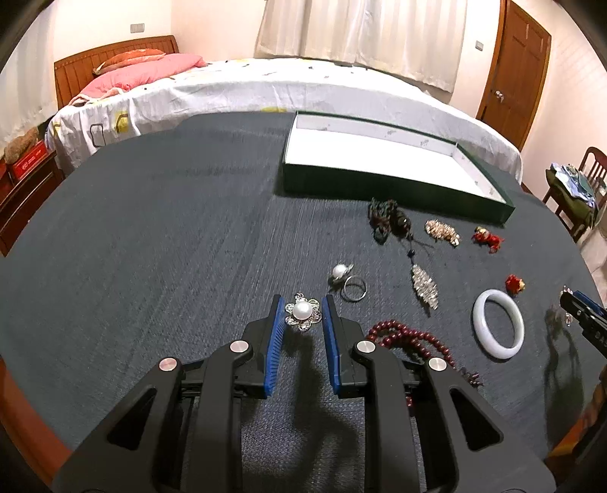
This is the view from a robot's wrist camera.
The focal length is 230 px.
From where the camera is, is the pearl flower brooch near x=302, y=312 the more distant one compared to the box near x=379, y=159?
Nope

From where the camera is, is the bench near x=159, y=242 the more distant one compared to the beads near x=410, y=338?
Yep

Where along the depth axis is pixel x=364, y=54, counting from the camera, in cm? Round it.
133 cm

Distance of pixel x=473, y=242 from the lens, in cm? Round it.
22 cm

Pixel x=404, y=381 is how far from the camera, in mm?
60 mm

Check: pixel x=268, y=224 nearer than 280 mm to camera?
Yep

